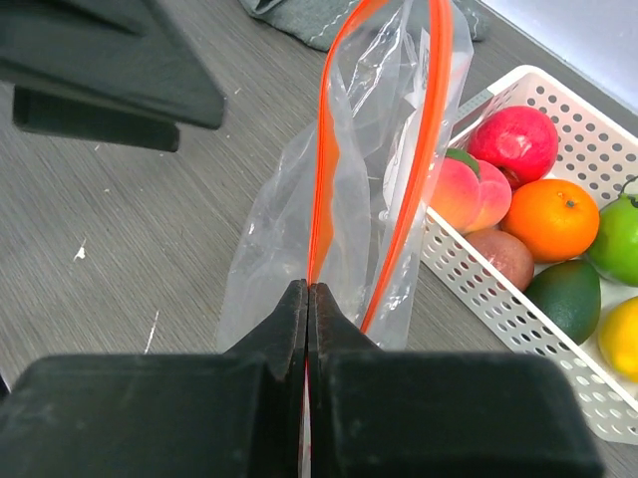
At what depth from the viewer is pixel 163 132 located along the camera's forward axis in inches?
8.48

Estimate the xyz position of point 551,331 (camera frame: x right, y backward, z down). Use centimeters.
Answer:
(16.9, -27.6, 6.2)

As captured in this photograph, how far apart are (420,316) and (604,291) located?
18.0 centimetres

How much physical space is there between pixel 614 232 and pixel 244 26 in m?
0.471

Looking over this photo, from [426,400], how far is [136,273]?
370 millimetres

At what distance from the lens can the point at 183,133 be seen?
42.6 cm

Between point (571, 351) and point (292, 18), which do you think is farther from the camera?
point (292, 18)

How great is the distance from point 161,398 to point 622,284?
0.425m

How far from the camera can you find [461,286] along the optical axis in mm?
347

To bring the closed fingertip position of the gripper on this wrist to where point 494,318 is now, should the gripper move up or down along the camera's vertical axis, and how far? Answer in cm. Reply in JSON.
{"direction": "down", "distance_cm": 4.6}

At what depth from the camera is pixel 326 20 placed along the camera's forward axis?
1.565ft

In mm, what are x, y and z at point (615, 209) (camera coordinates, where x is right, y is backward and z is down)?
(266, -342, -30)

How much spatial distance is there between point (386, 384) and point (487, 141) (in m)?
0.387

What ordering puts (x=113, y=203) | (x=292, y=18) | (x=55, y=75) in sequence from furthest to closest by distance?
(x=292, y=18) → (x=113, y=203) → (x=55, y=75)

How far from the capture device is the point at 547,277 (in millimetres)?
327

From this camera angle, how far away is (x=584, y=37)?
50.3 centimetres

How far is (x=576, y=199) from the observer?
0.331 m

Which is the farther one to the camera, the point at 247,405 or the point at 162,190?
the point at 162,190

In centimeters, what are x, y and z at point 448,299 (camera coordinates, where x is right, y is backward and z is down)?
(12.6, -36.6, 5.2)

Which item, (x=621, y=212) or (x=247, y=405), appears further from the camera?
(x=621, y=212)

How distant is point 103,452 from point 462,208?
34.0 centimetres

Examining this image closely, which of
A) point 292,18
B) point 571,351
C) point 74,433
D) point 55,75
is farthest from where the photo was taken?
point 292,18

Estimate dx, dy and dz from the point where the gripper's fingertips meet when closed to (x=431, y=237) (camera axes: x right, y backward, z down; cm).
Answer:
(10.2, -18.4, -2.3)

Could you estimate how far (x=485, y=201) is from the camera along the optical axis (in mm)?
335

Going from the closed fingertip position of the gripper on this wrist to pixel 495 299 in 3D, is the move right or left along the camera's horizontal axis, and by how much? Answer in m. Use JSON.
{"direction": "right", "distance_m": 0.148}

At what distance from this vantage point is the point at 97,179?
397 mm

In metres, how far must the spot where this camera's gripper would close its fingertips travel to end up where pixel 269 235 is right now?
0.235
